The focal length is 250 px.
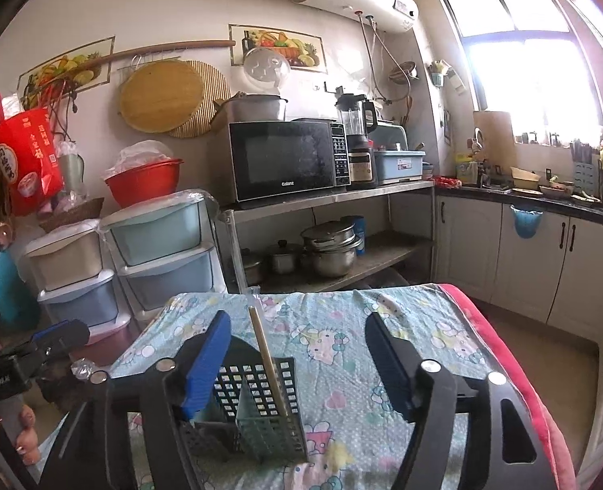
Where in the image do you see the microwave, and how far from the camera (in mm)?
(287, 161), 813 mm

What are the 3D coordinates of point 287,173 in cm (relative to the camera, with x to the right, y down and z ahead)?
(-4.7, -24.4, 82.0)

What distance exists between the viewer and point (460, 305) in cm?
46.7

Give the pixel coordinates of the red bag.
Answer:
(28, 159)

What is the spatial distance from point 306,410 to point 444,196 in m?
1.364

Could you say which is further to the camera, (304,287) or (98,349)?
(304,287)

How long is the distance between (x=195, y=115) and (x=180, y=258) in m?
0.642

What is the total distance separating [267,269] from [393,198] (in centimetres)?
100.2

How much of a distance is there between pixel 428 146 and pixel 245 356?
1756mm

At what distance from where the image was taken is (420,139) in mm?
1504

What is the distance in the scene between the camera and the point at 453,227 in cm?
124.7

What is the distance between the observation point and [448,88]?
1375 mm

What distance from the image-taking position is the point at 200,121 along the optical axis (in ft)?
2.999

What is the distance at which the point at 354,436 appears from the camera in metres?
0.237

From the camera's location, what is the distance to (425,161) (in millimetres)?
1493

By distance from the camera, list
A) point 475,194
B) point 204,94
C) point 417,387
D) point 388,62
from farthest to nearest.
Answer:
point 388,62 → point 475,194 → point 204,94 → point 417,387

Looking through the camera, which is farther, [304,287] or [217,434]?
[304,287]

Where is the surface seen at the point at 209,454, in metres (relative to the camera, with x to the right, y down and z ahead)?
(-0.114, 0.261, 0.209)

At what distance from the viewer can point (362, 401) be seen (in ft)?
0.962
